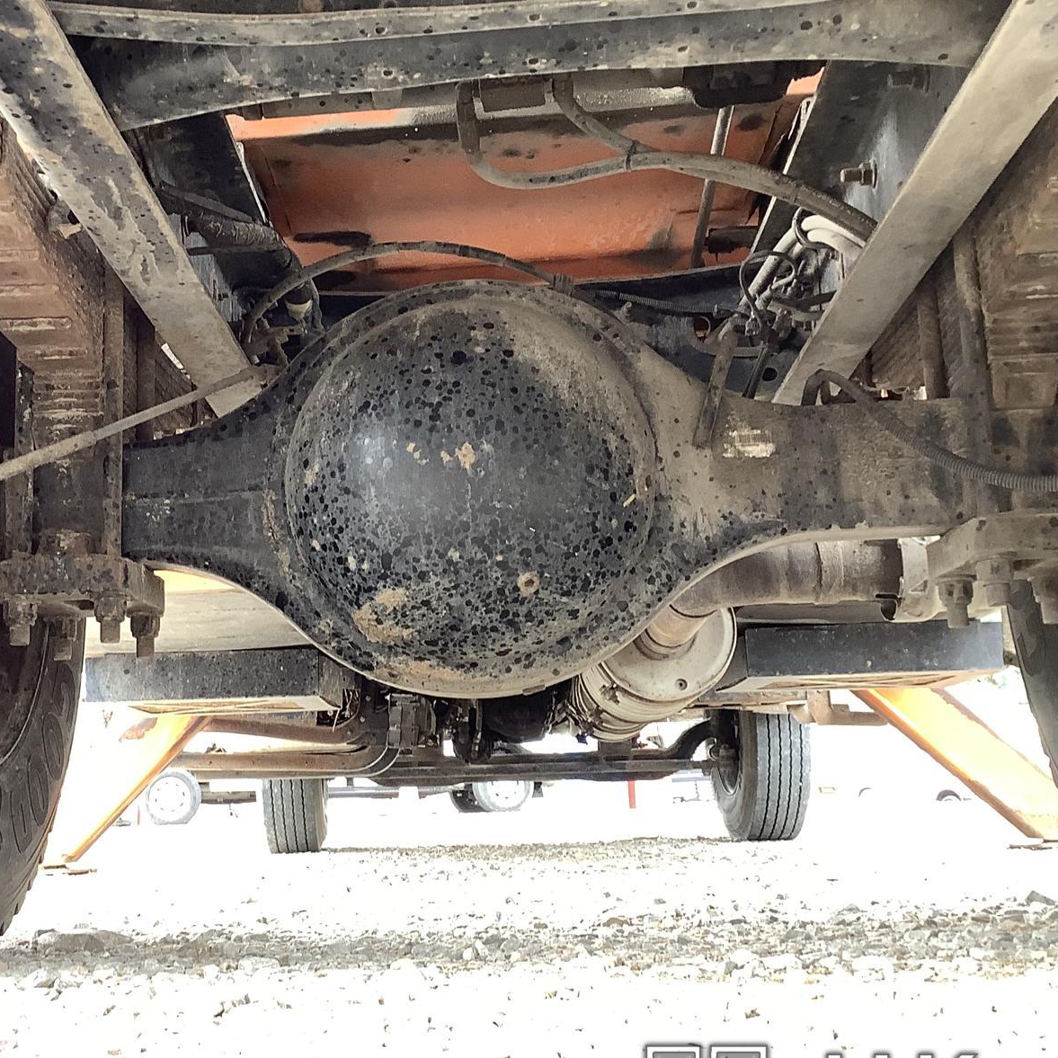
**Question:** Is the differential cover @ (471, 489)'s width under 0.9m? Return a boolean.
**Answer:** true

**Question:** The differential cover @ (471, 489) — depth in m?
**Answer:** 1.58m

